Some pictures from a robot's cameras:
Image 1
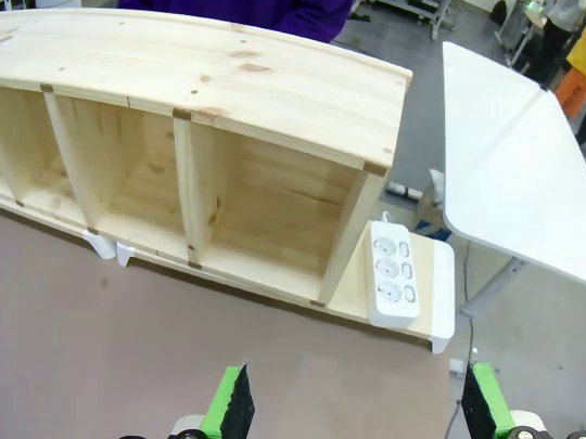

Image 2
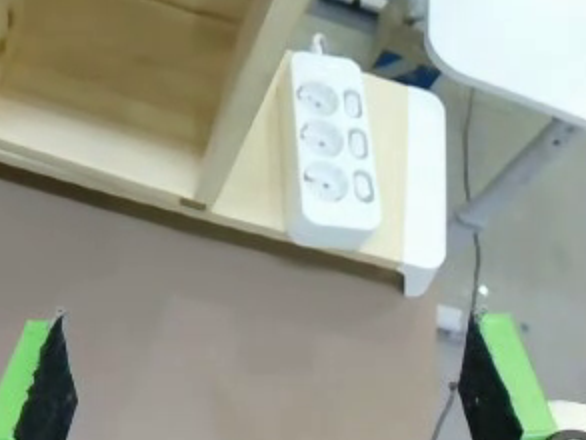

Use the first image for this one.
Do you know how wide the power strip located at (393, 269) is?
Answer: about 7.5 centimeters
